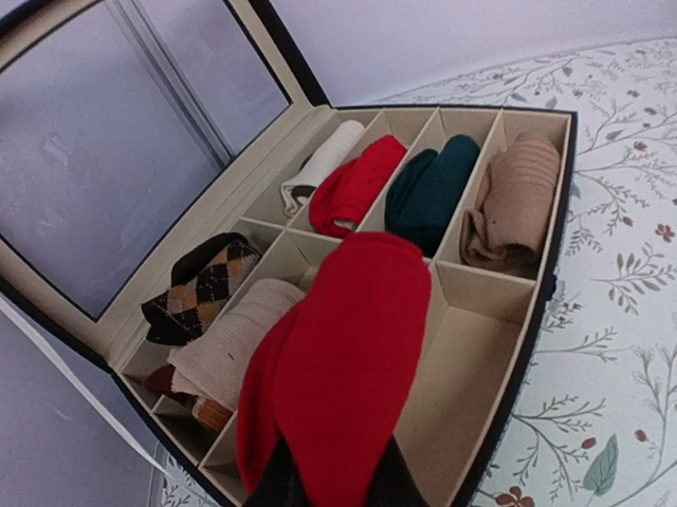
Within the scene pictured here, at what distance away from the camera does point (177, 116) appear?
33.2 centimetres

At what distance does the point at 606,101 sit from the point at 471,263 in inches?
10.79

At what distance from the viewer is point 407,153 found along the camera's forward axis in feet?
0.88

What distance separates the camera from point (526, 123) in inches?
9.93

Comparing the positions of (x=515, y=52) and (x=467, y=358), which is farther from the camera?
(x=515, y=52)

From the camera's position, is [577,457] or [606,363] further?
[606,363]

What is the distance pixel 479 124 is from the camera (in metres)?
0.28

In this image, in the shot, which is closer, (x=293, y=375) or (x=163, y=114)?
(x=293, y=375)

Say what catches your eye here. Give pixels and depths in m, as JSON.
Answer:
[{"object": "socks", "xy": [344, 349], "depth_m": 0.076}, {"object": "open black box", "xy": [548, 256], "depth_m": 0.166}]

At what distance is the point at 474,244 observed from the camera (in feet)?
0.69

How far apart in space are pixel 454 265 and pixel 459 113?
6.53 inches

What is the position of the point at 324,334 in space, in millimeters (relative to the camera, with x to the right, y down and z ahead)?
(-2, 19, 79)

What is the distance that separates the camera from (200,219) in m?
0.30

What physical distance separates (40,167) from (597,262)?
406 millimetres

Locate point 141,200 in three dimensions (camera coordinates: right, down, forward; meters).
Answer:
(-0.179, -0.045, 0.299)

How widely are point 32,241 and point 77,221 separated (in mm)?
45

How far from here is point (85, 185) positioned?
24.5 cm

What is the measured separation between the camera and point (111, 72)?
255 mm
